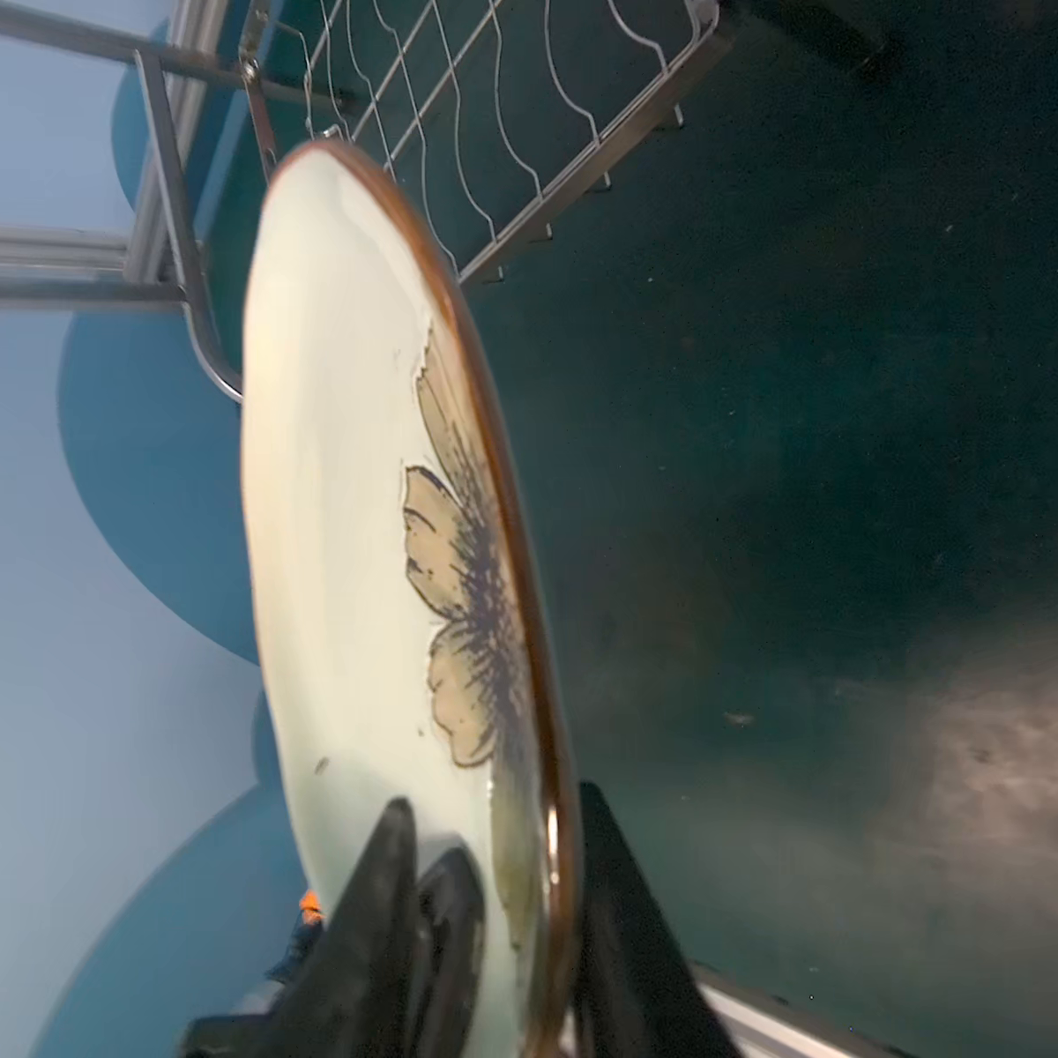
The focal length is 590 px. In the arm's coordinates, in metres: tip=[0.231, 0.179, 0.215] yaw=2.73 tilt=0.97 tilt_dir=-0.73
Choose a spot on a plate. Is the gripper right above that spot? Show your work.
Plate: at (400, 622)
Where the gripper would land: (924, 563)
Error right in the image ~ -0.050 m
Error up in the image ~ 0.010 m (measured parallel to the ground, though from here the point appears below the landing spot)
Image right, in the arm's axes = (cos(yaw), sin(yaw)) = (cos(2.73), sin(2.73)) = (-0.916, 0.400)
Image up, in the arm's axes = (-sin(yaw), cos(yaw)) = (-0.400, -0.916)
Move = error right * image right + error up * image up = -0.050 * (-0.916, 0.400) + 0.010 * (-0.400, -0.916) = (0.042, -0.029) m
Goal = tip + move = (0.231, 0.179) + (0.042, -0.029) = (0.273, 0.150) m
Length of the move = sqrt(0.042**2 + (-0.029)**2) = 0.051 m
Lined up (within 0.02 m)? 0.051 >= 0.02, so no
